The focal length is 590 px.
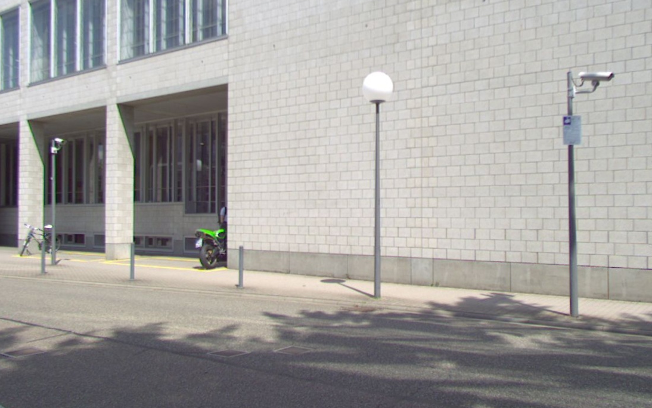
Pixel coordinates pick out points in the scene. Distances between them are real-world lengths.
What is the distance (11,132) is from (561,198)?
23050 mm

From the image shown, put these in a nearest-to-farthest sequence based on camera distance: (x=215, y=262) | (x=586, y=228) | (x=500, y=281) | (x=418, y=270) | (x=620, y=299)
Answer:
(x=620, y=299)
(x=586, y=228)
(x=500, y=281)
(x=418, y=270)
(x=215, y=262)

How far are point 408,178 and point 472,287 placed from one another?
8.47ft

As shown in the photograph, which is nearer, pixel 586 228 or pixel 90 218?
pixel 586 228

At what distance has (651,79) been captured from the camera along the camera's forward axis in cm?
954

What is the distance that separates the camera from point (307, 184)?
1381cm

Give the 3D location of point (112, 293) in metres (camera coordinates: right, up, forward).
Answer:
(-3.91, -1.59, 11.06)

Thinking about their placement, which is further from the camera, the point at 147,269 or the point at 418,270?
the point at 147,269

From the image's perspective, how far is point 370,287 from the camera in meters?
11.1

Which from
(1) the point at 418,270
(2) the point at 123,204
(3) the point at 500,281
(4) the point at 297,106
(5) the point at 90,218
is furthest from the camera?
(5) the point at 90,218

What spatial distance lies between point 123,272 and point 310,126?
5.58 m

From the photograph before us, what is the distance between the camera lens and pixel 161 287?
12.1 metres

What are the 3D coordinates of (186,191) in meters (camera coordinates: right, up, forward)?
(-4.75, 0.42, 20.52)

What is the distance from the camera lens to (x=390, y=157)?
40.5ft

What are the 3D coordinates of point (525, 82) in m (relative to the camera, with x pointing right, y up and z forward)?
(3.67, 2.16, 10.78)

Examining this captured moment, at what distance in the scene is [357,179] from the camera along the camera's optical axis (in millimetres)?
12976

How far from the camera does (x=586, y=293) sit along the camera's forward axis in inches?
395

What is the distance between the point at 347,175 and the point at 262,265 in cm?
329

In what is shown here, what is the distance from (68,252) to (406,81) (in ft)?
46.6

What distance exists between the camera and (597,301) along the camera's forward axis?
364 inches

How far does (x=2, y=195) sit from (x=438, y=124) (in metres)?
29.0

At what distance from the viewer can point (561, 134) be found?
34.1 ft

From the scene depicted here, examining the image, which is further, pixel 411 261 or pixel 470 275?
pixel 411 261
